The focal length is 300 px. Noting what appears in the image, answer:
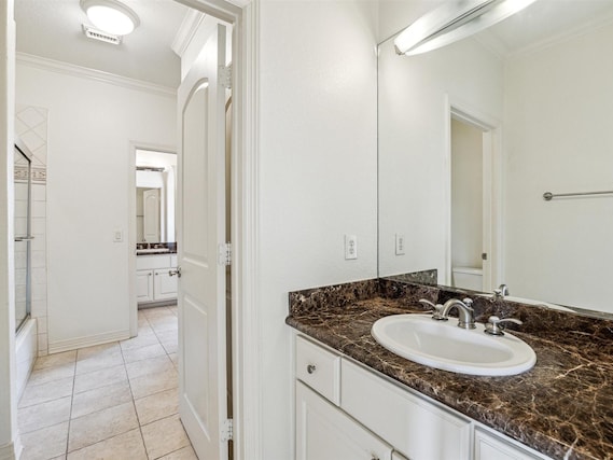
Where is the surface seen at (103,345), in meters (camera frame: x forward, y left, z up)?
(3.03, 1.98, -1.13)

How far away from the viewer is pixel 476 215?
4.07 ft

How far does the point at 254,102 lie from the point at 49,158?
271 cm

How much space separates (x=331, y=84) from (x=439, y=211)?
768mm

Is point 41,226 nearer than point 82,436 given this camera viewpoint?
No

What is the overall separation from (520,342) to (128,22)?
286 centimetres

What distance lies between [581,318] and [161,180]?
5466mm

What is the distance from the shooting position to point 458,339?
0.98m

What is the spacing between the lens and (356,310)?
126 cm

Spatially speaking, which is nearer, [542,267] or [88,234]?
[542,267]

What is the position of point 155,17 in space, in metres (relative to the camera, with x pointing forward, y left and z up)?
(2.13, 1.04, 1.47)

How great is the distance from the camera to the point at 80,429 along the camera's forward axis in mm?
1775

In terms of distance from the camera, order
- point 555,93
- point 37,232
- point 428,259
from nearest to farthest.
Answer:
point 555,93
point 428,259
point 37,232

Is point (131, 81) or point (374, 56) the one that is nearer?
point (374, 56)

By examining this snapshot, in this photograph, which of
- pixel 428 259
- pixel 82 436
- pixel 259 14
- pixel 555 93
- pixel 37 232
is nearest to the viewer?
pixel 555 93

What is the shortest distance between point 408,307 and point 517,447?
0.77 metres

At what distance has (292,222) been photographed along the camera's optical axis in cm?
121

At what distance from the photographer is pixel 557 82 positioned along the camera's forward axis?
0.96 meters

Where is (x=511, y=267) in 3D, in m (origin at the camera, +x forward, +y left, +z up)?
(1.09, -0.77, -0.14)

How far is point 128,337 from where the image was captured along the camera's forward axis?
3189mm

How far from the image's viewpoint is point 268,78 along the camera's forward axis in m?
1.16

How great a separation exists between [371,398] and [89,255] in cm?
318

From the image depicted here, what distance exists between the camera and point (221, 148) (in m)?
1.26
